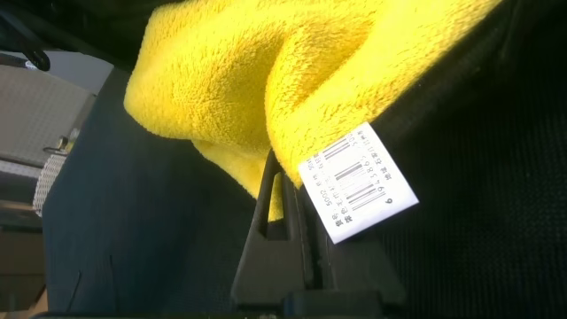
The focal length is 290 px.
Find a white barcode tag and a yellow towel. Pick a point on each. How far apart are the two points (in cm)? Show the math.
White barcode tag: at (359, 190), depth: about 7.6 cm
Yellow towel: at (264, 74), depth: about 11.7 cm
Gap in the image plane: about 5.1 cm
Depth gap = 11.7 - 7.6 = 4.1 cm
Straight-line distance = sqrt(gap in the image plane^2 + depth gap^2) = sqrt(5.1^2 + 4.1^2) = 6.5 cm
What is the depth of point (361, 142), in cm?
8.0
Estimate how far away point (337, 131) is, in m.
0.088
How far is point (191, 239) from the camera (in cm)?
19.3
